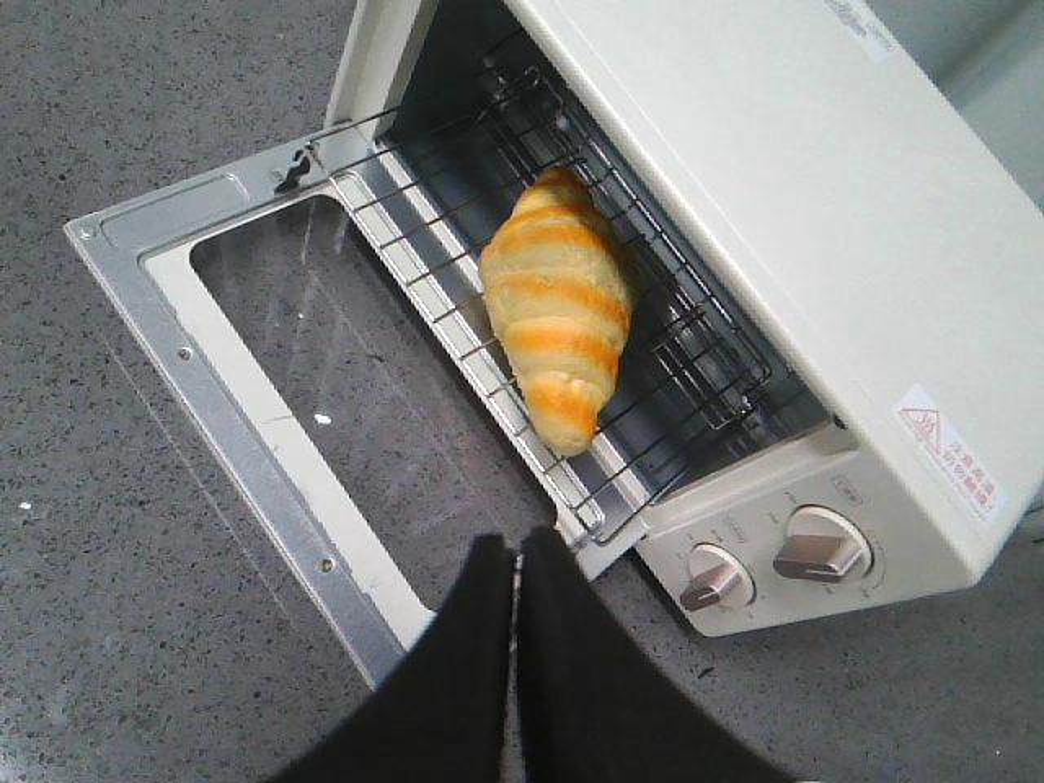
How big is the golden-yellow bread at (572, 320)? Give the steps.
Real size: about 11.8 cm
Opposite edges: (520, 196), (606, 400)
Apparent size = sqrt((606 - 520)^2 + (400 - 196)^2) = 221 px
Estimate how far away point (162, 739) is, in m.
0.339
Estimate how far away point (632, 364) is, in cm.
48.9
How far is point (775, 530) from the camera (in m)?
0.353
